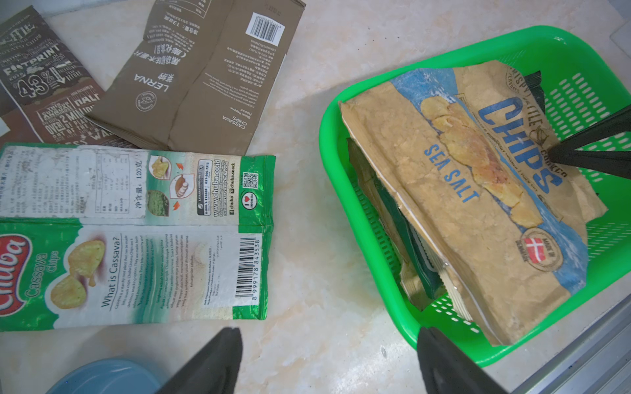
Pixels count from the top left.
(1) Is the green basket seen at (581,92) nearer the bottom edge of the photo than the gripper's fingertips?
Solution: no
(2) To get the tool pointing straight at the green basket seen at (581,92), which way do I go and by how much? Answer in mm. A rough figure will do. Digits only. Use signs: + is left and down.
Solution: [-331, -84]
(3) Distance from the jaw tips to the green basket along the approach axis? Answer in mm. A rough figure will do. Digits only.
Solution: 251
